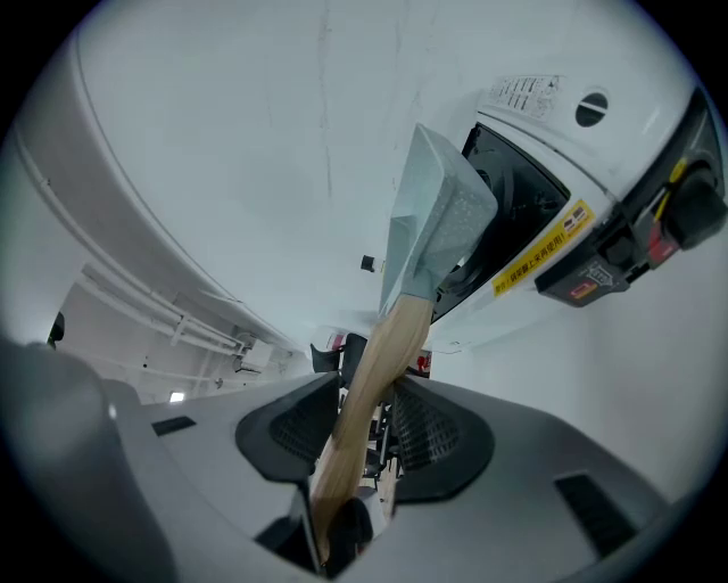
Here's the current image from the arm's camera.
> Would the spot at pixel 296,213 be farther from the viewpoint than the spot at pixel 447,359?
Yes.
> I'd like to know the distance between the spot at pixel 447,359 and the spot at pixel 513,277. [cm] Answer in a sentence.
The segment joining the spot at pixel 447,359 and the spot at pixel 513,277 has a length of 25.4 cm.
> How much deeper does the spot at pixel 224,251 sit in the image than the spot at pixel 258,202? [cm] Answer in a sentence.
Depth-wise, the spot at pixel 224,251 exceeds the spot at pixel 258,202 by 28.9 cm.
> Give the depth of the spot at pixel 427,304 relative to the camera. [cm] Answer in a sentence.
The scene depth at the spot at pixel 427,304 is 9.0 cm.
> The spot at pixel 258,202 and the spot at pixel 224,251: distance? [cm] Answer in a sentence.
The real-world distance between the spot at pixel 258,202 and the spot at pixel 224,251 is approximately 49.9 cm.
> How far into the scene is the spot at pixel 513,277, counting from the camera? [cm] Answer in a sentence.
The range from the camera to the spot at pixel 513,277 is 9.8 cm.
> Give me the depth of the spot at pixel 294,331. [cm] Answer in a sentence.
The camera sees the spot at pixel 294,331 at a depth of 214.3 cm.
